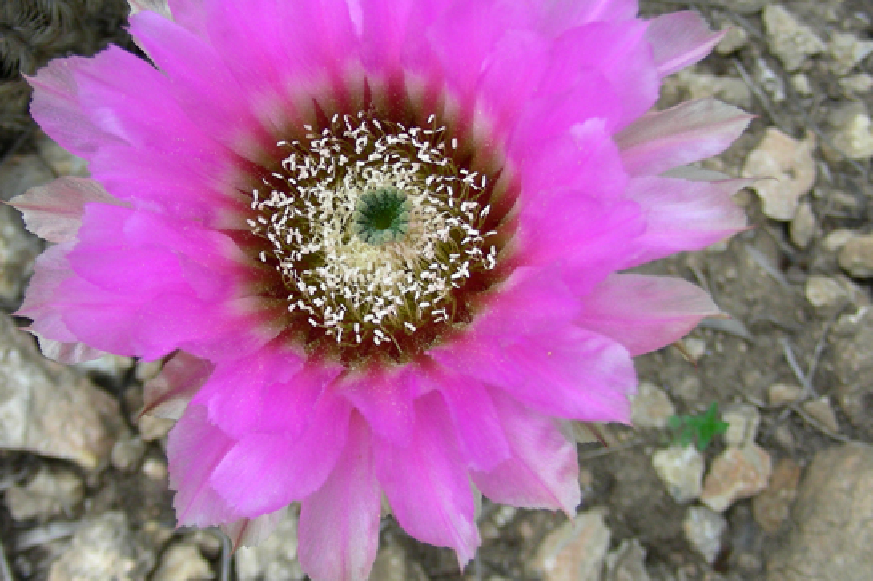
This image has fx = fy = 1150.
How far away does the spot at pixel x=547, y=522 sit from the point where this was shot?
A) 6.9 in B) 3.5 in
A
In this picture, how far from the camera is the pink petal at x=550, y=370?
A) 4.8 in B) 2.2 in
A
the flower center at x=375, y=234 vs the green sprout at x=697, y=428, which is further away
A) the green sprout B) the flower center
A
How far is the spot at pixel x=553, y=125 from me, looking through this camera?
A) 4.9 in B) 10.8 in
A
